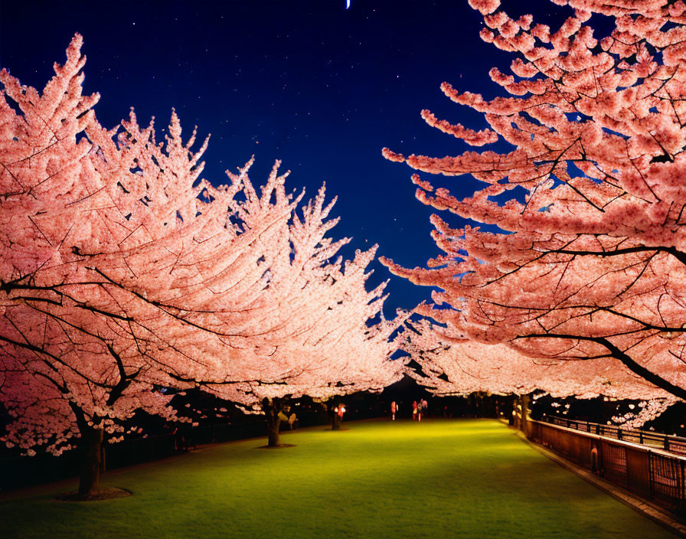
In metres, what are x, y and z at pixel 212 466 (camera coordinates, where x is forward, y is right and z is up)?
(16.88, -4.44, -6.70)

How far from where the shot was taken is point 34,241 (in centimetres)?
549

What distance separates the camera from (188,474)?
15195mm

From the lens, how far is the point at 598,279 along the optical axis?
6.64m

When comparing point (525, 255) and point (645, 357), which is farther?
point (645, 357)

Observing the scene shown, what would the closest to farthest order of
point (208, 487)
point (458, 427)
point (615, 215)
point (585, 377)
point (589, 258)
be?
point (615, 215)
point (589, 258)
point (585, 377)
point (208, 487)
point (458, 427)

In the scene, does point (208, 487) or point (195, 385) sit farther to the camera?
point (208, 487)

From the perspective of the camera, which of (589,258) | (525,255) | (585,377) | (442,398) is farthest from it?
(442,398)

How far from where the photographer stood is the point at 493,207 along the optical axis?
6176mm

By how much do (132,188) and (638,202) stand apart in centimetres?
603

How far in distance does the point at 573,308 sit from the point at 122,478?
43.5 feet

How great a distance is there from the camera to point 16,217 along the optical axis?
14.9 feet

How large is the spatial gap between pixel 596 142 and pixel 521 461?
14.5 metres

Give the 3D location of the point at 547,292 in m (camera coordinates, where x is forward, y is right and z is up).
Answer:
(7.12, 2.93, -0.32)

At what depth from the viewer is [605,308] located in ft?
20.5

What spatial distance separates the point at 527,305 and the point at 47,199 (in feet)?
19.5

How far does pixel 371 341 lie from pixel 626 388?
1544 centimetres

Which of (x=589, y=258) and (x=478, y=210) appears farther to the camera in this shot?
(x=589, y=258)

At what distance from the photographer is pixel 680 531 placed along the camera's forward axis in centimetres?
768

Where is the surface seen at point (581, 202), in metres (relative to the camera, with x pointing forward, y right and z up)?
(6.72, 3.23, 0.91)

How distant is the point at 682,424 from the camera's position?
25.2m

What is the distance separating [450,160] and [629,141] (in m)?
1.71

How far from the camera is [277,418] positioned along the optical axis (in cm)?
2328
